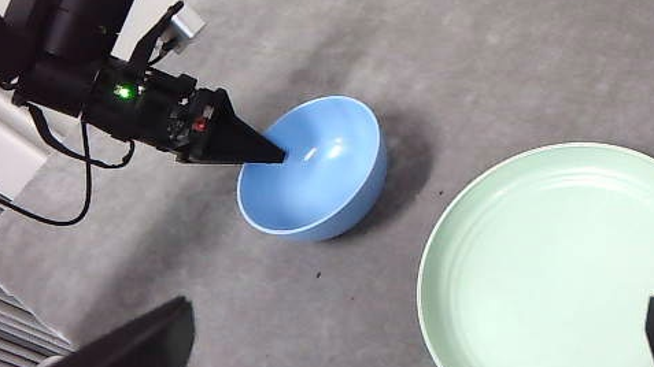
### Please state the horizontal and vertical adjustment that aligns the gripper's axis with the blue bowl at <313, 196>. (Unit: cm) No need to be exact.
left 9 cm; down 15 cm

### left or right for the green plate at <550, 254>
right

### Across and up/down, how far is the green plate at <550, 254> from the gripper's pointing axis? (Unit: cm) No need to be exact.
right 9 cm; down 14 cm

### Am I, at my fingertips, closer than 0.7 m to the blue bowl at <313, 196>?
yep

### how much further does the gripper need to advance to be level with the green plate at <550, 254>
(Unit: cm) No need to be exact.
27 cm

